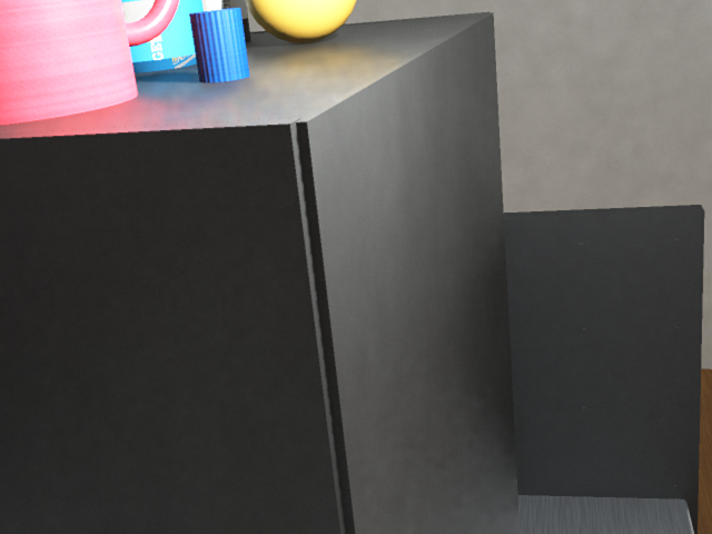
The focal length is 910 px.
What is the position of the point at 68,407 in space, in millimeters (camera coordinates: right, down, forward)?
(-101, 50, 322)

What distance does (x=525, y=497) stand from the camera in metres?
0.852

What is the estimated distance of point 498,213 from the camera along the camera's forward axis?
25.20 inches

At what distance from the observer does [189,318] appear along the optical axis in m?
0.295

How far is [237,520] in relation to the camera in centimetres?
31.8

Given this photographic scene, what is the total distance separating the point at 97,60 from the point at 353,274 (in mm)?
127

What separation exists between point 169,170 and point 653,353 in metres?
0.604

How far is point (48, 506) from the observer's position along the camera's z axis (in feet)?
1.117

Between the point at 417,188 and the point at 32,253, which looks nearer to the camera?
the point at 32,253

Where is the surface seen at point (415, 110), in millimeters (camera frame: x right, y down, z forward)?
(26, -68, 398)

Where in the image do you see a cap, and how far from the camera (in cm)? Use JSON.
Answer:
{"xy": [219, 45], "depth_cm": 38.2}

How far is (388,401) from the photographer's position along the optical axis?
354mm

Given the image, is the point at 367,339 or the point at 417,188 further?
the point at 417,188

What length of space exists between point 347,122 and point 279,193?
46 millimetres

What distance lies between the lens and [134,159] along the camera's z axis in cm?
28.1

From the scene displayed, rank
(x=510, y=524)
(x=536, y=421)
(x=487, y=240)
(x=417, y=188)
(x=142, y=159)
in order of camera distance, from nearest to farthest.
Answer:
(x=142, y=159) → (x=417, y=188) → (x=487, y=240) → (x=510, y=524) → (x=536, y=421)

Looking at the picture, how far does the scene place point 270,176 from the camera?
0.270 meters
